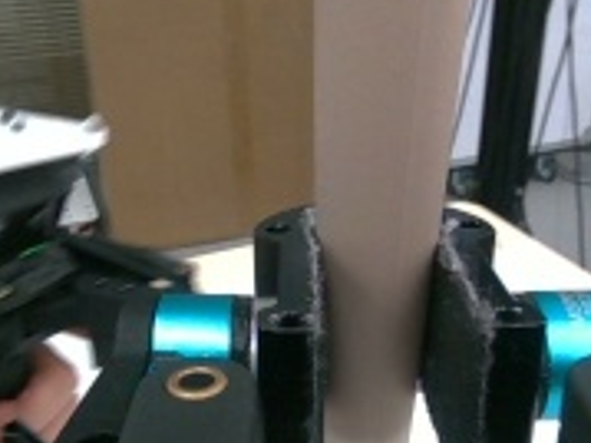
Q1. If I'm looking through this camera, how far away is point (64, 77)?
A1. 237 centimetres

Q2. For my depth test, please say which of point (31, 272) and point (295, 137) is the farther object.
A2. point (295, 137)

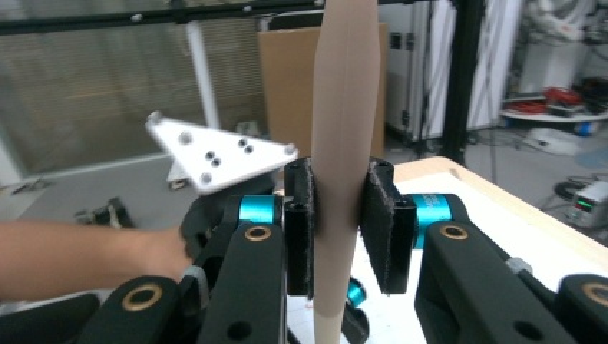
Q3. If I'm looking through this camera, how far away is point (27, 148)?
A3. 210 centimetres

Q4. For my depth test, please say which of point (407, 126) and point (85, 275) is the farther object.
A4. point (407, 126)

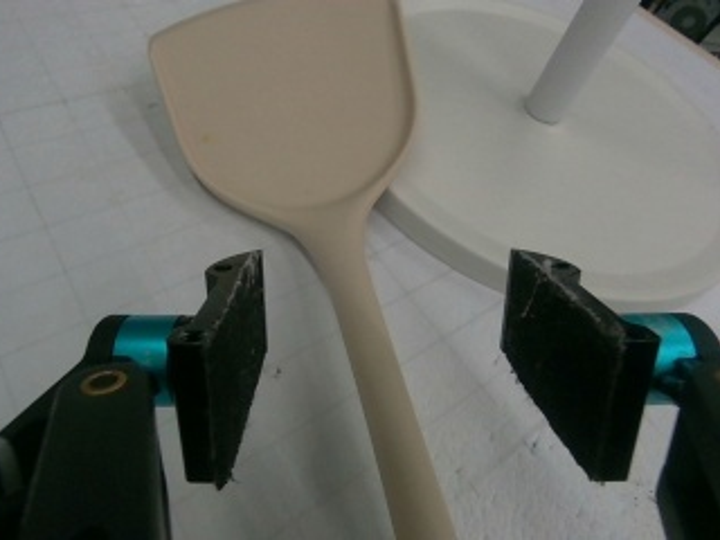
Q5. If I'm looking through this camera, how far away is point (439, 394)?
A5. 15 centimetres

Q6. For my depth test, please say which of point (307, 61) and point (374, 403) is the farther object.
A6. point (307, 61)

